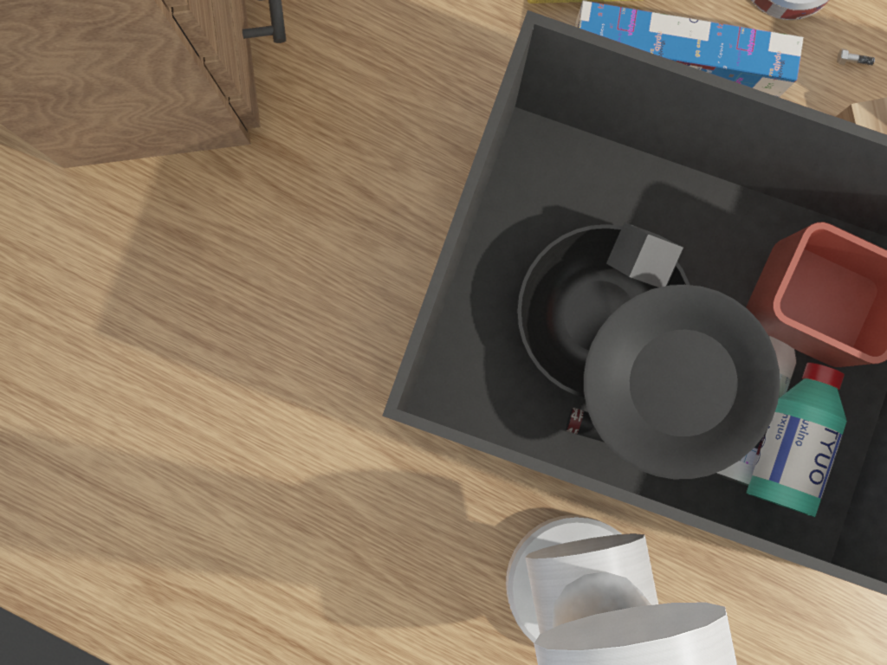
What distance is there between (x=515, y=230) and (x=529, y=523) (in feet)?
0.830

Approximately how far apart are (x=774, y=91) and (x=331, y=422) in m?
0.481

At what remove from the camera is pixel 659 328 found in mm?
948

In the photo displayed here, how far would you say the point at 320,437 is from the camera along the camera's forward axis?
103.2cm

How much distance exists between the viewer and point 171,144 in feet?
3.335

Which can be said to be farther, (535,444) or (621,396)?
(535,444)

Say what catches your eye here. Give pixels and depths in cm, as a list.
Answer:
- bottle (801,442): 93.9 cm
- bolt (853,58): 104.9 cm

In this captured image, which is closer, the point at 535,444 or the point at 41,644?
the point at 535,444

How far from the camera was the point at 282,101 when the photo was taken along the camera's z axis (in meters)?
1.055

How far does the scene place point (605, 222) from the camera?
1044mm

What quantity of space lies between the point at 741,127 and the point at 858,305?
0.660 feet

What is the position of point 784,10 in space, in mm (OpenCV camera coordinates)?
(295, -279, 1038)

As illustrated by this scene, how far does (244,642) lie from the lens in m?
1.018

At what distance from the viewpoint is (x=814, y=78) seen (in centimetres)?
105.8

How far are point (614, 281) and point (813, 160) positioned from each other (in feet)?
0.661

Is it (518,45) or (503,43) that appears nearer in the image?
(518,45)

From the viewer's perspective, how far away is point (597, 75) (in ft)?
2.940

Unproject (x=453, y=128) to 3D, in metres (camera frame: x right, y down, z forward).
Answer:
(0.009, -0.179, 1.053)
